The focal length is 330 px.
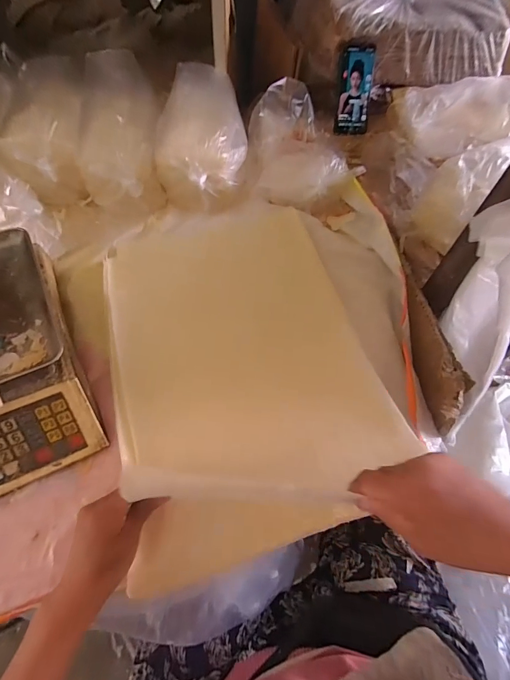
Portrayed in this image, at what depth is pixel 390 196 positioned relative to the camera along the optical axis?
616 millimetres

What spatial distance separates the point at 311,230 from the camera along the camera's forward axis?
2.014 ft

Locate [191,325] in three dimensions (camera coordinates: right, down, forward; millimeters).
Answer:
(-97, -22, 510)

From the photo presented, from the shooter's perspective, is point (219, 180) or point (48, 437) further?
point (219, 180)

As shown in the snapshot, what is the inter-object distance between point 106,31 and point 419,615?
57.80 inches

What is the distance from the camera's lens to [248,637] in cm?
43.0

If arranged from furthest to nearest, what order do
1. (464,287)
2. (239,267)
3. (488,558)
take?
1. (239,267)
2. (464,287)
3. (488,558)

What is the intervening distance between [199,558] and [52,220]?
60.6 cm

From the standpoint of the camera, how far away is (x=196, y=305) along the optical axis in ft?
1.744

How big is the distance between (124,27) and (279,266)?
0.953 metres

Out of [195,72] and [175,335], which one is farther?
[195,72]

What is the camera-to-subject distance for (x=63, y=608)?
0.891 ft

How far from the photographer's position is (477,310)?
16.74 inches

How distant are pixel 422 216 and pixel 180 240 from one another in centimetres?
41.6

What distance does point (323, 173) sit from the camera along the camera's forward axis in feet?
1.984

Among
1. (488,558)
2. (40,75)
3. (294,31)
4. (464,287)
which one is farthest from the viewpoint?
(294,31)

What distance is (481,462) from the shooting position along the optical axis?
664 millimetres

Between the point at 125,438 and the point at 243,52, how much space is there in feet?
3.729

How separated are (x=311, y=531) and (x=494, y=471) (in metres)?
0.475

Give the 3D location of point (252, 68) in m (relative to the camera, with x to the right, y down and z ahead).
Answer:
(-0.008, -0.831, 1.025)

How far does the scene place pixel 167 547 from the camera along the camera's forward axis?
35.7 cm

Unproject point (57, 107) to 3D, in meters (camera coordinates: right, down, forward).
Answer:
(-0.348, -0.410, 0.590)

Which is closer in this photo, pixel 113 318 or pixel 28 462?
pixel 28 462
